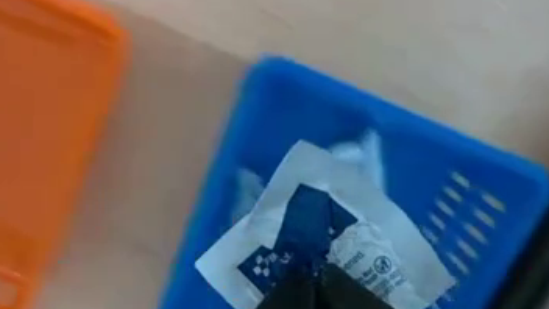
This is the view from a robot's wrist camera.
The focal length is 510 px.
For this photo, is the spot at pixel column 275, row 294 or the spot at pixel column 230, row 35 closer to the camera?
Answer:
the spot at pixel column 275, row 294
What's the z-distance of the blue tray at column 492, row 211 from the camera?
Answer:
19.9 cm
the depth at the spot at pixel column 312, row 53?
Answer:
22.1 cm
